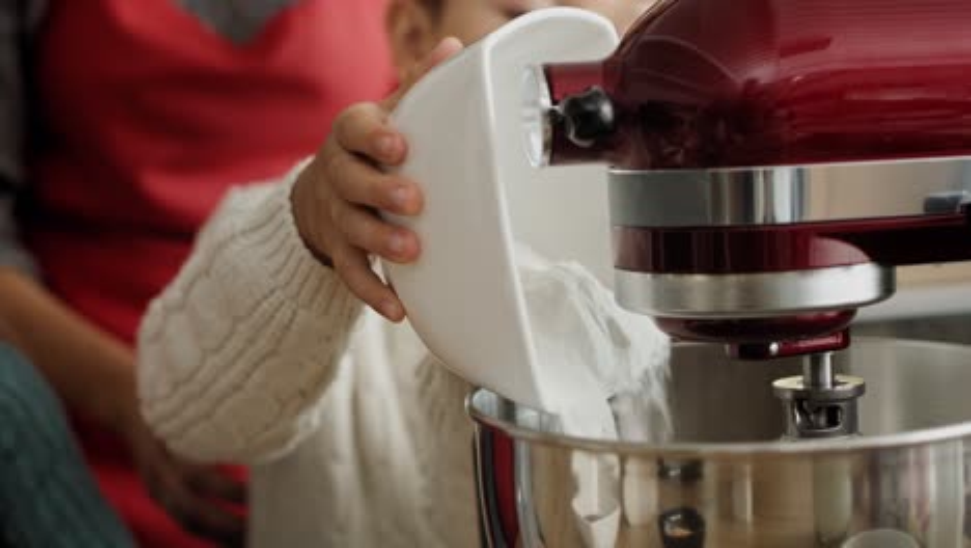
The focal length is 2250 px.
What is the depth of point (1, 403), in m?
1.238
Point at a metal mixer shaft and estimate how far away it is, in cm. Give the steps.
Pixel: (820, 401)
Edge pixels: (781, 378), (857, 424)
Apparent span = √((857 − 781)² + (424 − 378)²) = 89 px
True span ≈ 3.7 cm
Distance = focal length × true span / apparent span = 2250 × 3.7 / 89 = 93.5 cm
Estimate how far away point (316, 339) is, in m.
1.178
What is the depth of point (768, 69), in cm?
83.6
